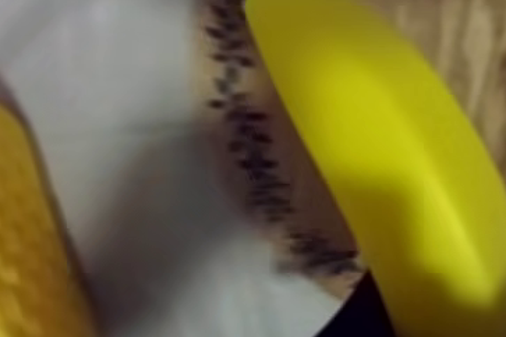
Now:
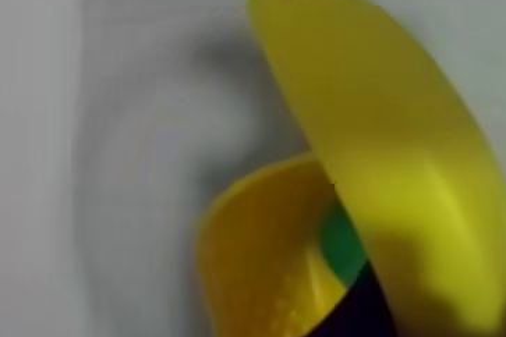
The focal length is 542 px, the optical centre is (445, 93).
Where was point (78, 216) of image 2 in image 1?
out of view
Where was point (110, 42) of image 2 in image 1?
out of view
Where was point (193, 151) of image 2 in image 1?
out of view
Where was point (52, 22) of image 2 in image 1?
out of view
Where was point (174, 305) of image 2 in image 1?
out of view
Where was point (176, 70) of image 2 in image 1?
out of view
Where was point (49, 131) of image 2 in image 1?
out of view
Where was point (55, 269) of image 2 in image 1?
out of view
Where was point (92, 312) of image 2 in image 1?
out of view
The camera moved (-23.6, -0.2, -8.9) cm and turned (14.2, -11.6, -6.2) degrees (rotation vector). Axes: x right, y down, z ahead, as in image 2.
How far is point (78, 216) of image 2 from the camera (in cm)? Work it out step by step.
Same point in image 1: out of view, so can't triangulate
Depth by eye ≈ 43.3 cm
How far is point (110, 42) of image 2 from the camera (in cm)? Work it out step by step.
Same point in image 1: out of view, so can't triangulate
Depth by eye ≈ 44.0 cm
